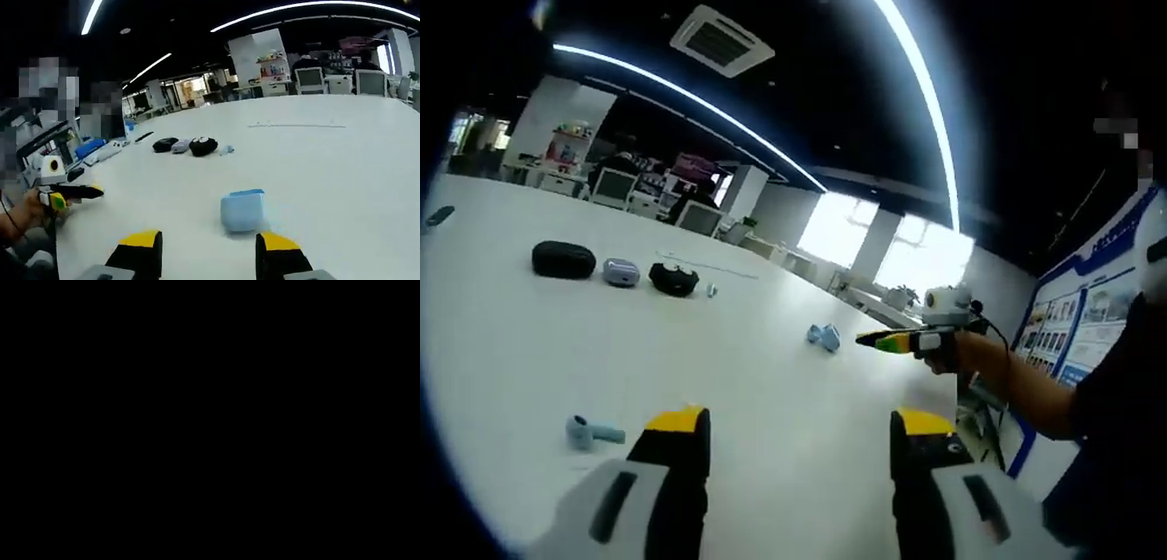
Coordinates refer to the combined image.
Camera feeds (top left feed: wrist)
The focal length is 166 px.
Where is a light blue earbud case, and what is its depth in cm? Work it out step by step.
Location: (242, 211)
Endpoints: (220, 214), (264, 210)
Span in pixels = √((264 − 220)² + (214 − 210)²) = 44 px
True span ≈ 4.3 cm
Depth = focal length × true span / span in pixels = 166 × 4.3 / 44 = 16.2 cm
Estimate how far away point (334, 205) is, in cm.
13.9
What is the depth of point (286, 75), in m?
3.113
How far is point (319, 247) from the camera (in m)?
0.107
